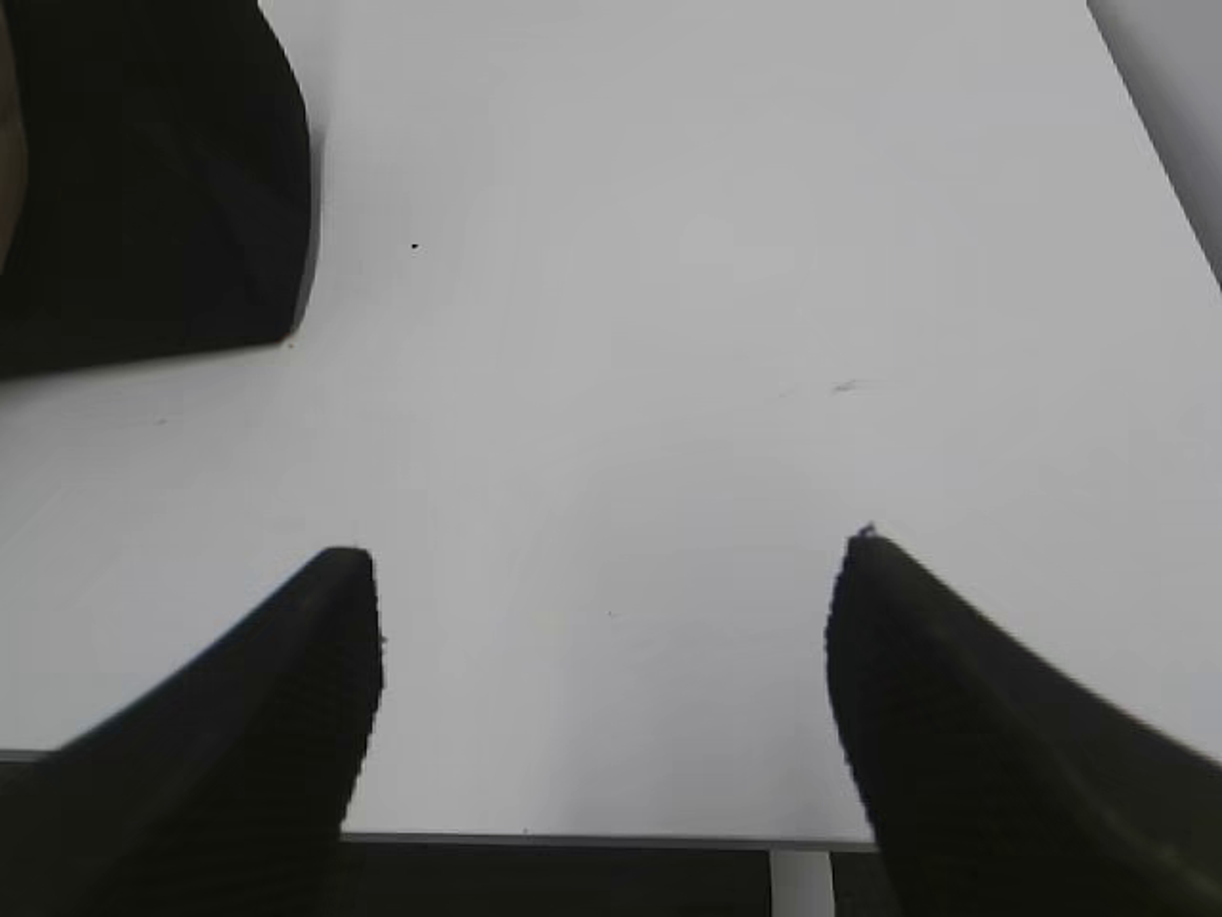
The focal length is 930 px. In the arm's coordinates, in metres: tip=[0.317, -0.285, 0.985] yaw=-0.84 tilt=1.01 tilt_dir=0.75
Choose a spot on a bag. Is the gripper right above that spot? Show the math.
Bag: at (155, 191)
Going straight down, the gripper lands at: (623, 876)
Gap right in the picture ≈ -0.172 m
Gap up in the picture ≈ 0.232 m
Picture right, in the arm's axes = (cos(yaw), sin(yaw)) = (cos(-0.84), sin(-0.84)) = (0.667, -0.745)
Picture up, in the arm's axes = (-sin(yaw), cos(yaw)) = (0.745, 0.667)
Move = gap right × picture right + gap up × picture up = -0.172 × (0.667, -0.745) + 0.232 × (0.745, 0.667) = (0.058, 0.283) m
Target = tip + move = (0.317, -0.285) + (0.058, 0.283) = (0.375, -0.002) m
Length of the move = √(0.058² + 0.283²) = 0.289 m
Lined up (within 0.02 m)? 0.289 ≥ 0.02, so no
